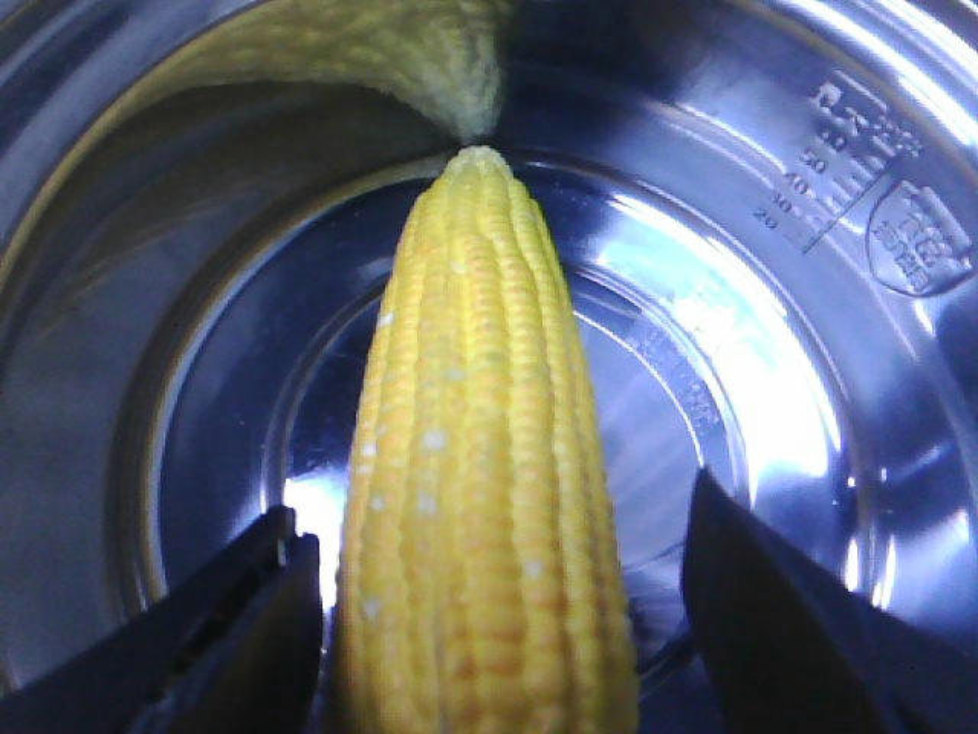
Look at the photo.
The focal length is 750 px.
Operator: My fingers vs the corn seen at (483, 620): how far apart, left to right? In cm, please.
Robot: 0.3 centimeters to the left
